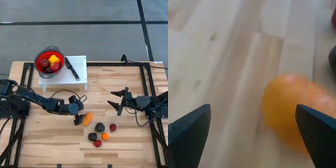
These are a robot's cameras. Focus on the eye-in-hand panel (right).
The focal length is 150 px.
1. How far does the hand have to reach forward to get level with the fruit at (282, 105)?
3.3 cm forward.
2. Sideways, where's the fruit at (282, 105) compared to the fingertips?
It's 2.8 cm right.
